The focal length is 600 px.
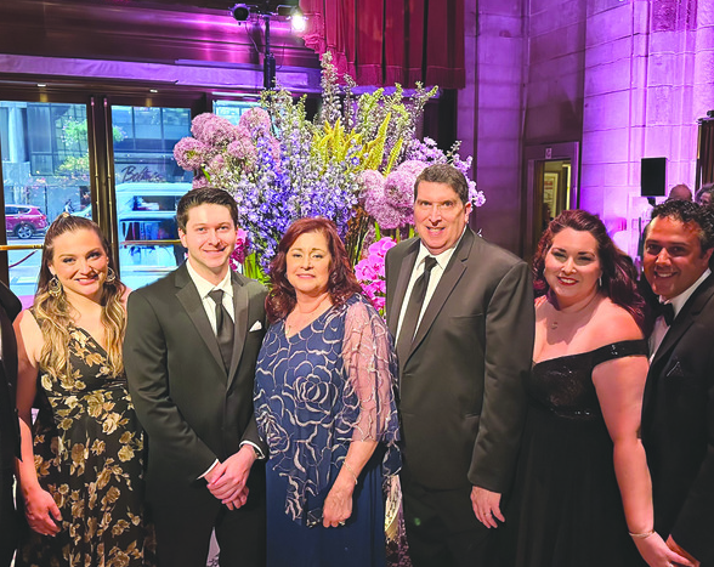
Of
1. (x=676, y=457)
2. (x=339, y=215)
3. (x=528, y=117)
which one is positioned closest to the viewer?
(x=676, y=457)

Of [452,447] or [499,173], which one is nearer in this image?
[452,447]

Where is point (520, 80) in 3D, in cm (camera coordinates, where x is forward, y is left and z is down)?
(590, -158, -197)

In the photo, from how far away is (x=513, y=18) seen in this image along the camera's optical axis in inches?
227

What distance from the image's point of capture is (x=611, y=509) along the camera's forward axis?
68.1 inches

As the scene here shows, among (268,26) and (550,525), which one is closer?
(550,525)

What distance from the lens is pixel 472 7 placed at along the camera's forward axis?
5589 mm

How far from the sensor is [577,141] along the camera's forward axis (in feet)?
18.3

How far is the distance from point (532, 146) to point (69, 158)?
13.9ft

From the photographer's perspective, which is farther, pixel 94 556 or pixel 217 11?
pixel 217 11

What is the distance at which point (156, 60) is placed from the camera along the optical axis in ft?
15.4

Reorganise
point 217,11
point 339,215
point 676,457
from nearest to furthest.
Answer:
point 676,457 < point 339,215 < point 217,11

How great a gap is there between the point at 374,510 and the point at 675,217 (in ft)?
3.92

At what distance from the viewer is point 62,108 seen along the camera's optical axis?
473 centimetres

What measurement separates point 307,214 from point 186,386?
0.73 meters

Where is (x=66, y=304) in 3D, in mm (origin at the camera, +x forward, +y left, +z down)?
(1801, 886, 63)

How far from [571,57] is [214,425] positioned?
5.01 m

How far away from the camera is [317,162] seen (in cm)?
219

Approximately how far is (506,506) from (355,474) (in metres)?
0.51

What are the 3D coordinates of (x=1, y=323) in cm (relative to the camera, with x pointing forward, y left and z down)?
(169, 102, 11)

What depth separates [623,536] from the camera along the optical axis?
1.75 meters

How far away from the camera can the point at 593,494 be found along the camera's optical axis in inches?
68.2

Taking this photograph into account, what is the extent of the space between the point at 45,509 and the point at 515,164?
208 inches
